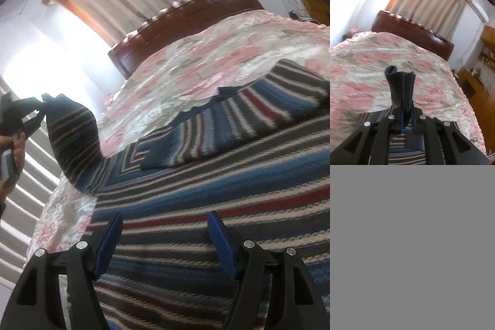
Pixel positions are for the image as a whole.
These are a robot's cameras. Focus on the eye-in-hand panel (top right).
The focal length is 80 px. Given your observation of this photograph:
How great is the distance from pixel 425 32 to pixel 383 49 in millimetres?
1056

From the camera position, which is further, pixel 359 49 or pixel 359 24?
pixel 359 24

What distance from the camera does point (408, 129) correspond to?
32.6 centimetres

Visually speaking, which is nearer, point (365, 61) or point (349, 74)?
point (349, 74)

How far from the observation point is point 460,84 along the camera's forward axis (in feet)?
6.23

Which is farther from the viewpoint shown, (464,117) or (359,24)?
(359,24)

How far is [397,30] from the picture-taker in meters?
1.23

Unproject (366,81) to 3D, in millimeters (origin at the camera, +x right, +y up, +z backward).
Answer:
(-268, 5, -400)

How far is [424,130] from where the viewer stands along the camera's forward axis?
2.56 inches

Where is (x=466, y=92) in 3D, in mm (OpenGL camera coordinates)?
(1435, -268, -1690)

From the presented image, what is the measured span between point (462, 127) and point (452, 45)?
174.2 cm

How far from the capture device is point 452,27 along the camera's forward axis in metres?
1.21

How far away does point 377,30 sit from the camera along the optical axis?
1.12 meters

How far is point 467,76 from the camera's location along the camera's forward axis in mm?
1740

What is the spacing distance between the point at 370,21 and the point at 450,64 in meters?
2.16

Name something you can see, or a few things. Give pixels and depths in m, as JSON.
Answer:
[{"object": "pink floral bedspread", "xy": [355, 71], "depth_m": 0.398}]

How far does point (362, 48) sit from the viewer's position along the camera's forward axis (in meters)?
0.59

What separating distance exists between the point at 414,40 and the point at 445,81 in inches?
40.12
